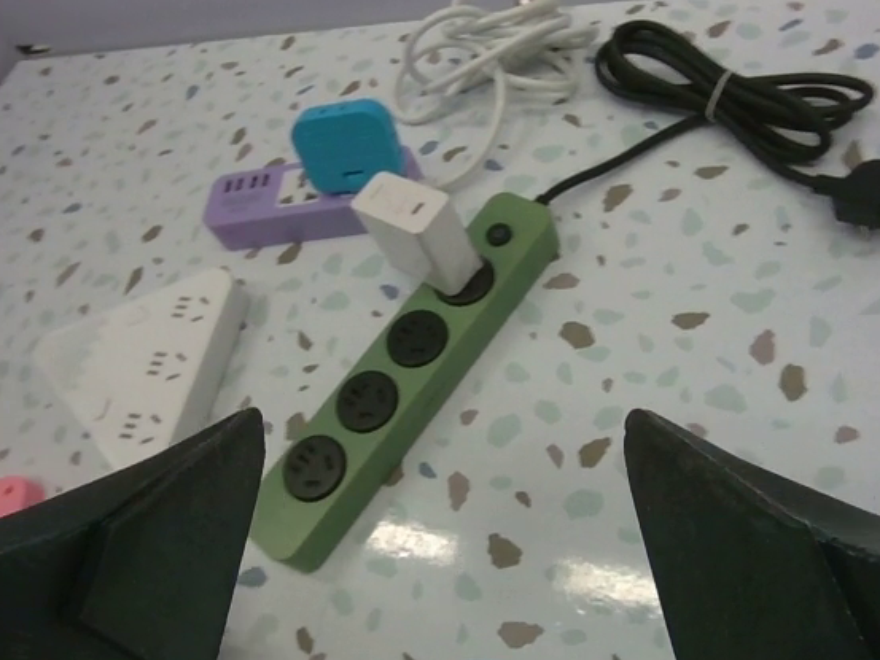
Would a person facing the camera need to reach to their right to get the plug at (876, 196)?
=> no
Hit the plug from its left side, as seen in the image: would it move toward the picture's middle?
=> no
